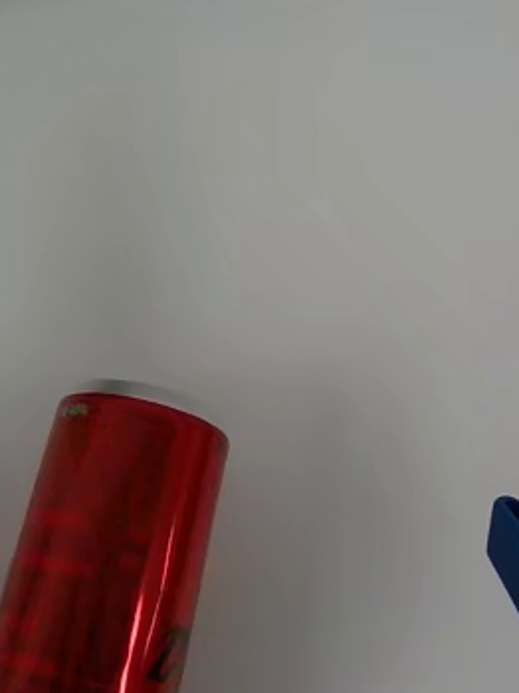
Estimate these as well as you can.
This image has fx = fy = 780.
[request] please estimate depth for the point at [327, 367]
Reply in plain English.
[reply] I'd estimate 280mm.
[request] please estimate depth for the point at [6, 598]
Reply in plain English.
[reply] 200mm.
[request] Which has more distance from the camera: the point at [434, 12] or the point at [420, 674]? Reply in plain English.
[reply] The point at [434, 12] is further.
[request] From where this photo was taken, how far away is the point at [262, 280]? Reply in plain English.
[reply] About 287mm.
